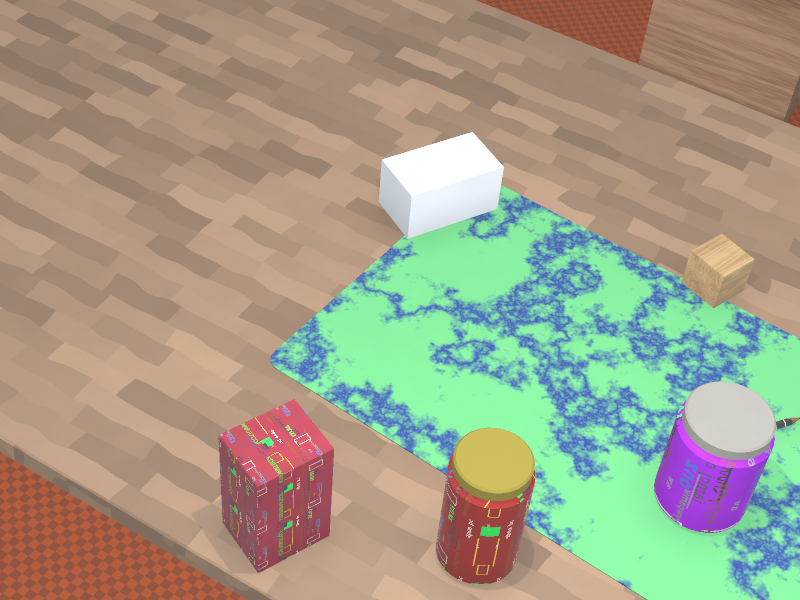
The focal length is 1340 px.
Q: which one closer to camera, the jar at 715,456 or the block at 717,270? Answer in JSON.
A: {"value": "jar"}
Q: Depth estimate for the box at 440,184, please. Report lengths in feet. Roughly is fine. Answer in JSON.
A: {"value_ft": 5}
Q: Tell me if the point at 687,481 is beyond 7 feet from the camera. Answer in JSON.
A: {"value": false}
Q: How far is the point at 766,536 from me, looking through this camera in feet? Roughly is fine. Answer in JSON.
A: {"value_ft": 4}
